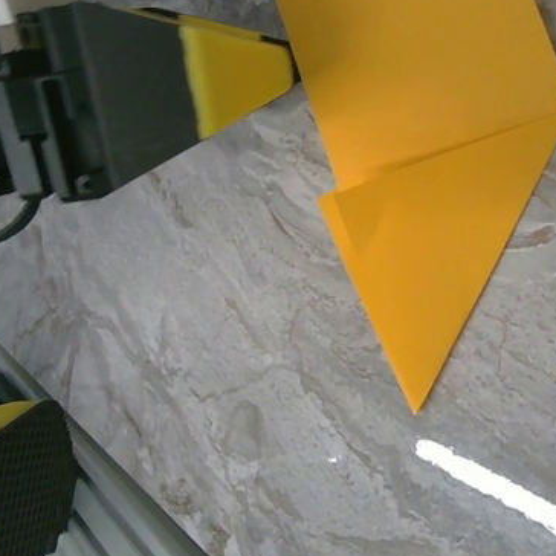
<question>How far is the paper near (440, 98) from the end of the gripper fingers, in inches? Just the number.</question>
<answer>6.2</answer>
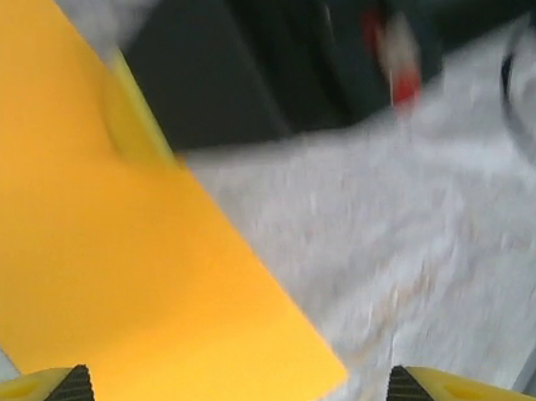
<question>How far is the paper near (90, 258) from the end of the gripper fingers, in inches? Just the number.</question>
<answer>4.6</answer>
